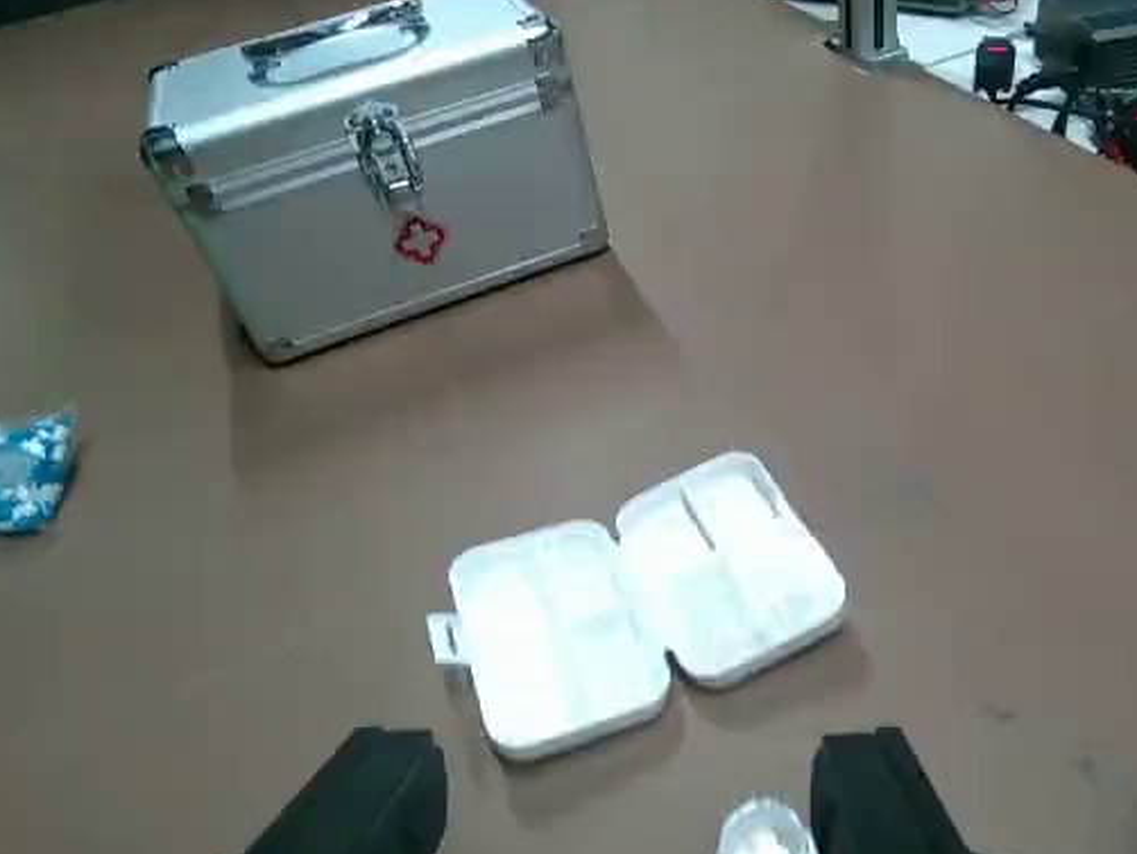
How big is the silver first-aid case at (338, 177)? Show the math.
Actual size ≈ 24.1 cm
Opposite edges: (186, 225), (575, 105)
Size in the image = √((575 - 186)² + (225 - 105)²) = 407 px
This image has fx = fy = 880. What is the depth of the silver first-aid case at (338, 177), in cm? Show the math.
Depth = focal length · actual size / size in the image = 880 · 24.1 / 407 = 52.1 cm
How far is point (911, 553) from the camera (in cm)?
39.4
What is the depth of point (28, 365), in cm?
63.9
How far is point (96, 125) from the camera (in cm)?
102.6
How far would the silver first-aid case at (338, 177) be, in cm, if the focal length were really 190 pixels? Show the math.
Depth = focal length · actual size / size in the image = 190 · 24.1 / 407 = 11.3 cm
